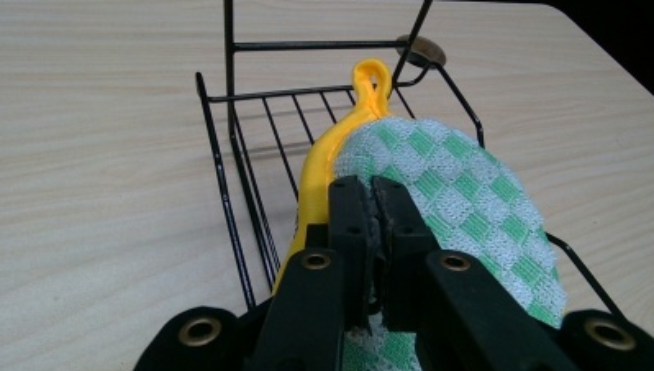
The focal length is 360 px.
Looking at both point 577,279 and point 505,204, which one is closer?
point 505,204

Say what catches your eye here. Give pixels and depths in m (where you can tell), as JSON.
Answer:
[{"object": "wire rack", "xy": [235, 189]}, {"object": "pot holder", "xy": [469, 207], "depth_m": 0.135}]

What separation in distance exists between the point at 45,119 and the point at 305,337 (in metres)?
0.232

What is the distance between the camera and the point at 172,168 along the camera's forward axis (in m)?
0.207

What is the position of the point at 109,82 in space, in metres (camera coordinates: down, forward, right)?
(-0.066, 0.233, -0.142)

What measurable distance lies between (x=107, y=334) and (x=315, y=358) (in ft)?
0.480

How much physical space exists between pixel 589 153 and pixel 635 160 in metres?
0.047

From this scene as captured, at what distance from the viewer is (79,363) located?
14.7 centimetres

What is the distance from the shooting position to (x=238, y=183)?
210 mm

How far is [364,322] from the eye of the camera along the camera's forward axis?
0.084m

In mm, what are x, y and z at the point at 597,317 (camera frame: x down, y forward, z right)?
(22, 59, 46)

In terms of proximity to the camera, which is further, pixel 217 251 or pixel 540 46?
pixel 540 46

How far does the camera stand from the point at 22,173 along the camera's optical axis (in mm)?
188

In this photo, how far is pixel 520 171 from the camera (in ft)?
0.857

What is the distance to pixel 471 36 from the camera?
13.98 inches

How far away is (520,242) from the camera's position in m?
0.131
